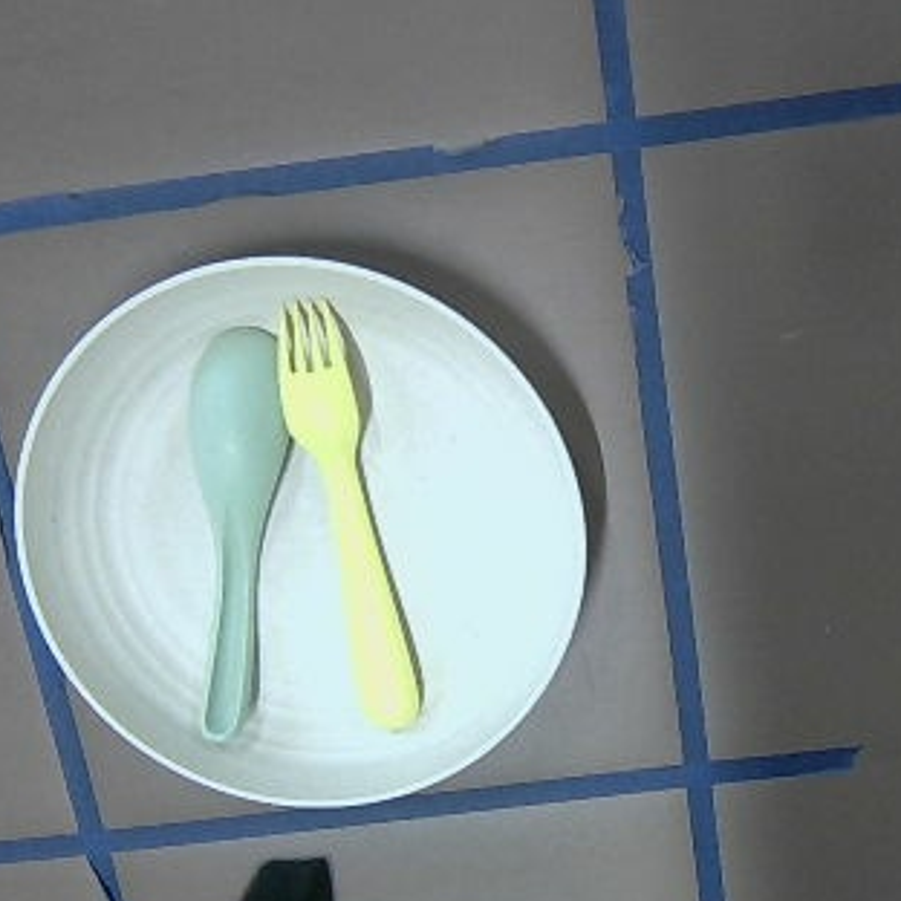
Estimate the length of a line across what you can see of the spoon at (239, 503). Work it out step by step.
Actual size ≈ 14.5 cm
Opposite edges: (239, 330), (239, 729)
Size in pixels = 729 − 330 = 399 px
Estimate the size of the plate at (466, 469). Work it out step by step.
Actual size ≈ 19.5 cm
Opposite edges: (18, 531), (584, 531)
Size in pixels = 584 − 18 = 566 px
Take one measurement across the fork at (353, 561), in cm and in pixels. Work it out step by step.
Actual size ≈ 15.6 cm
Opposite edges: (300, 303), (389, 730)
Size in pixels = √((389 − 300)² + (730 − 303)²) = 436 px
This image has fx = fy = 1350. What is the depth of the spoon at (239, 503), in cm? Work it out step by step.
Depth = focal length × actual size / size in pixels = 1350 × 14.5 / 399 = 49.1 cm
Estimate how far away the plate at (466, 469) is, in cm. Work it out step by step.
Depth = focal length × actual size / size in pixels = 1350 × 19.5 / 566 = 46.5 cm
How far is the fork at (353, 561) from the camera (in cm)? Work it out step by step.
Depth = focal length × actual size / size in pixels = 1350 × 15.6 / 436 = 48.3 cm
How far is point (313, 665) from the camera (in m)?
0.504
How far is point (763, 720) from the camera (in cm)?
51.1
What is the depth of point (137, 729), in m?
0.489
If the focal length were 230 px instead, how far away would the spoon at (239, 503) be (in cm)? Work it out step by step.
Depth = focal length × actual size / size in pixels = 230 × 14.5 / 399 = 8.4 cm
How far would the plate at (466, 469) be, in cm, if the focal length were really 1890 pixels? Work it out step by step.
Depth = focal length × actual size / size in pixels = 1890 × 19.5 / 566 = 65.1 cm
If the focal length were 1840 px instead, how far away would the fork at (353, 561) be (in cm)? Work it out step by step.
Depth = focal length × actual size / size in pixels = 1840 × 15.6 / 436 = 65.8 cm
